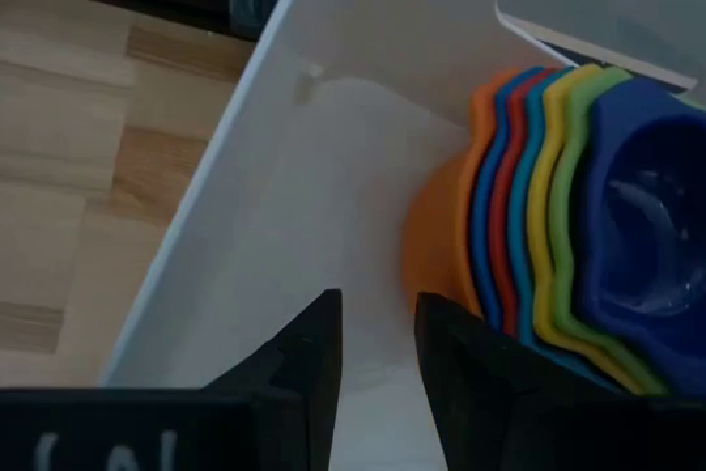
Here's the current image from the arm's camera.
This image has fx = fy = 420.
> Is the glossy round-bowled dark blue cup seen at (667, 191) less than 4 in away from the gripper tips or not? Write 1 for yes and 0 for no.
1
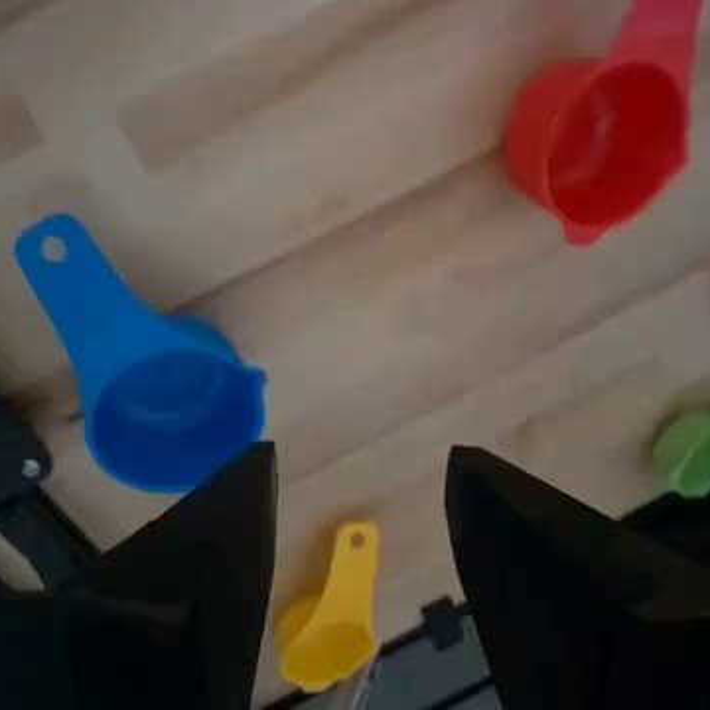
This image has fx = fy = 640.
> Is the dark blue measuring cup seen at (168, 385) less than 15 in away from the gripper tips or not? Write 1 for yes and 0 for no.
1
